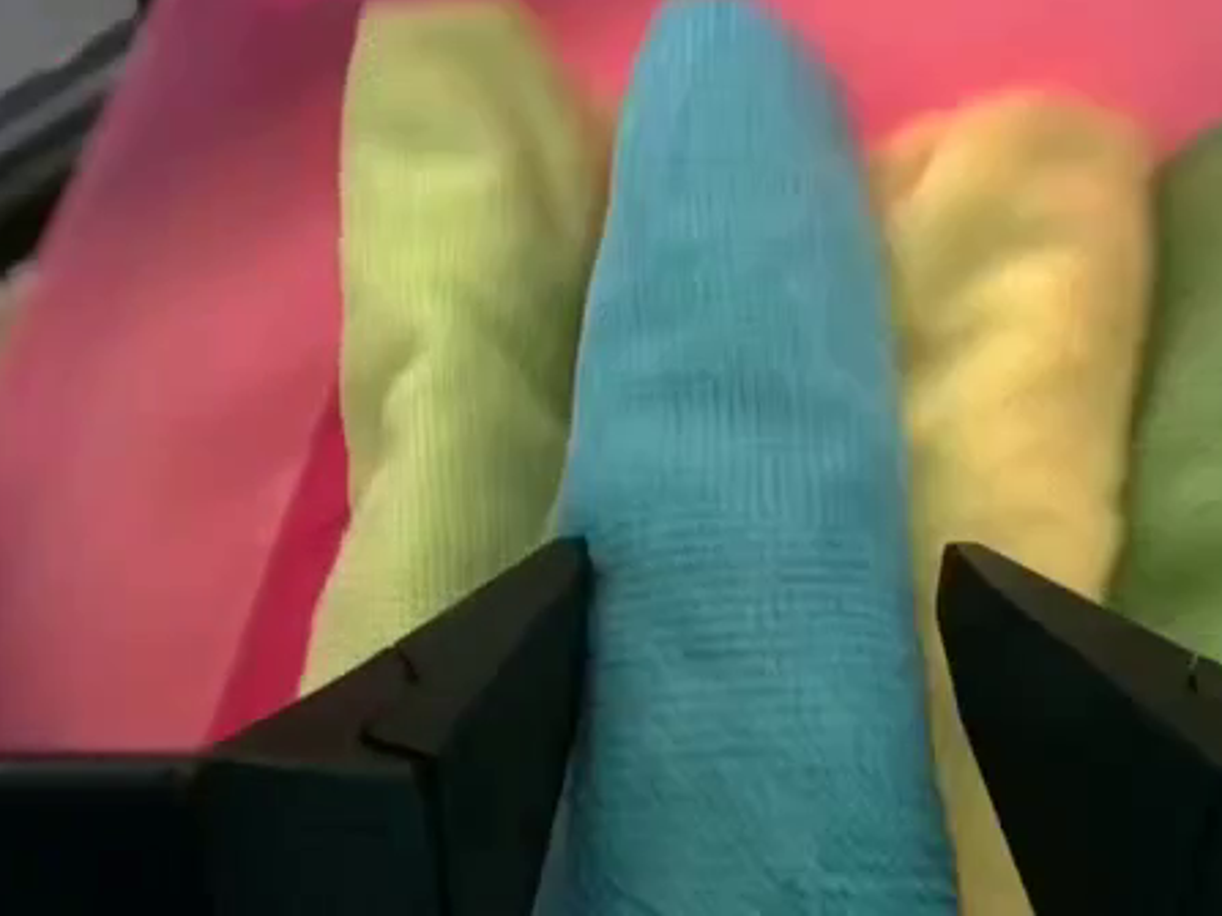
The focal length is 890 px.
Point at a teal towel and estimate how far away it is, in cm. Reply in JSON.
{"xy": [753, 802], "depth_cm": 8.9}
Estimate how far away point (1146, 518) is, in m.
0.13
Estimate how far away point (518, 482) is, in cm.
13.6
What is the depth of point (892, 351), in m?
0.12
